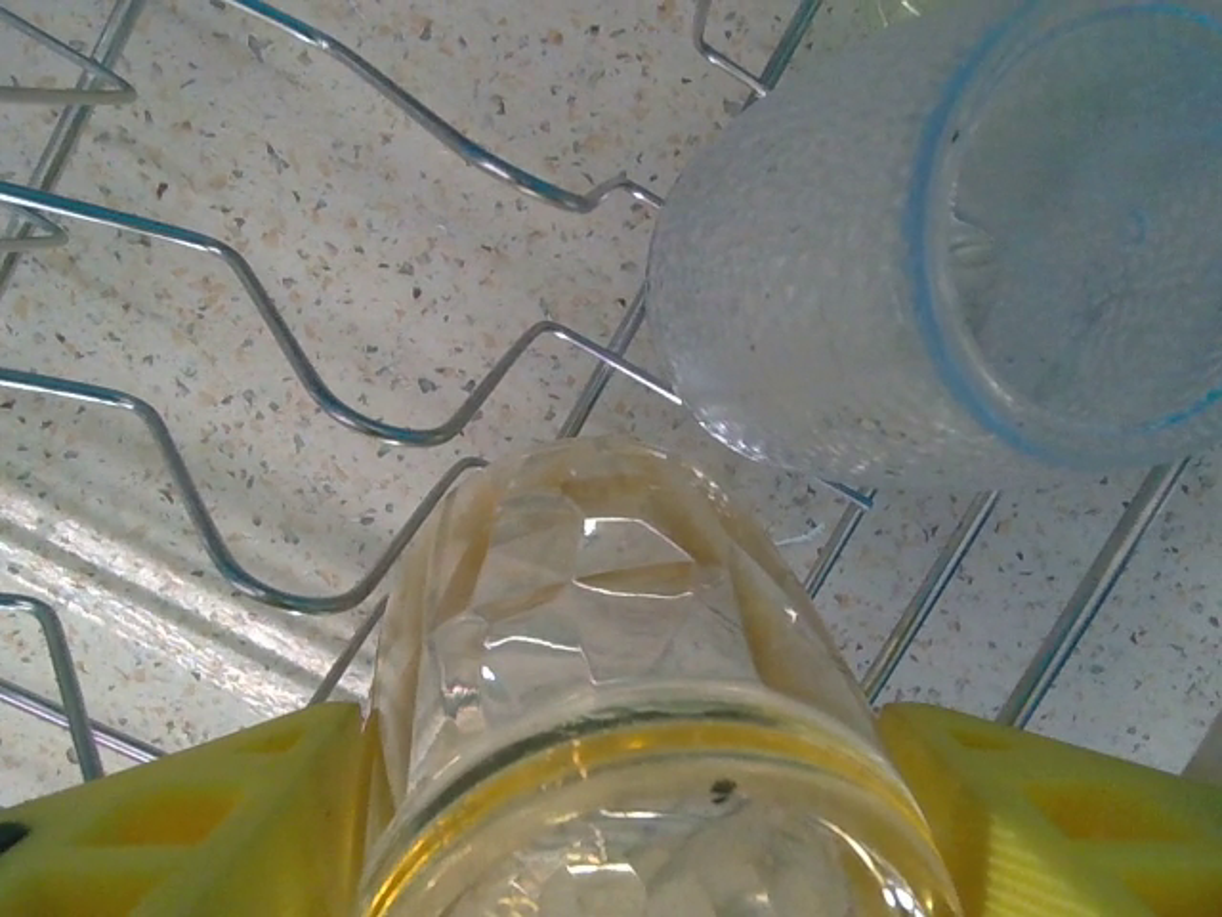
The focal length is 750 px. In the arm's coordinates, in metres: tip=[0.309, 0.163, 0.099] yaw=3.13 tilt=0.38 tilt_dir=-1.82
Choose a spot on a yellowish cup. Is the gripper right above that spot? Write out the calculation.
Yellowish cup: pixel (613, 610)
Where the gripper would land: (624, 744)
Offset right in the picture ≈ -0.002 m
Offset up in the picture ≈ 0.021 m
Picture right, in the arm's axes = (cos(yaw), sin(yaw)) = (cos(3.13), sin(3.13)) = (-1.000, 0.012)
Picture up, in the arm's axes = (-sin(yaw), cos(yaw)) = (-0.012, -1.000)
Move = offset right * picture right + offset up * picture up = -0.002 * (-1.000, 0.012) + 0.021 * (-0.012, -1.000) = (0.002, -0.021) m
New position = tip + move = (0.309, 0.163) + (0.002, -0.021) = (0.311, 0.142) m
Length of the move = sqrt(0.002^2 + (-0.021)^2) = 0.021 m
Lined up (within 0.02 m)? 0.021 >= 0.02, so no
